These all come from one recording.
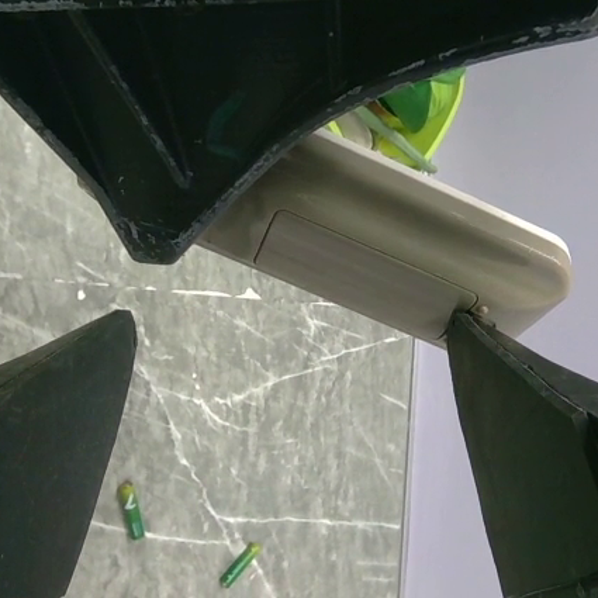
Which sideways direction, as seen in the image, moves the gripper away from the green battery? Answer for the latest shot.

right

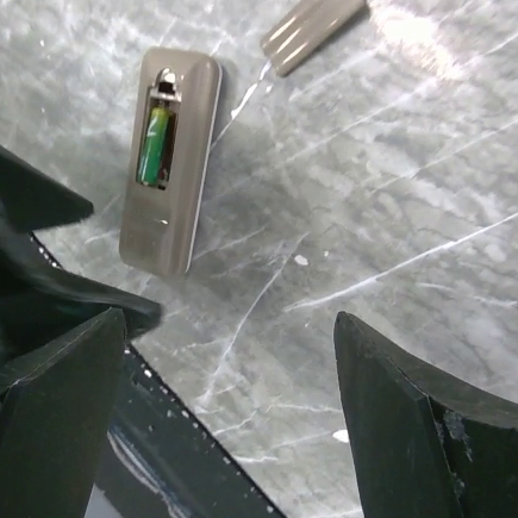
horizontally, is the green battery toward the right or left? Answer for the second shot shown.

left

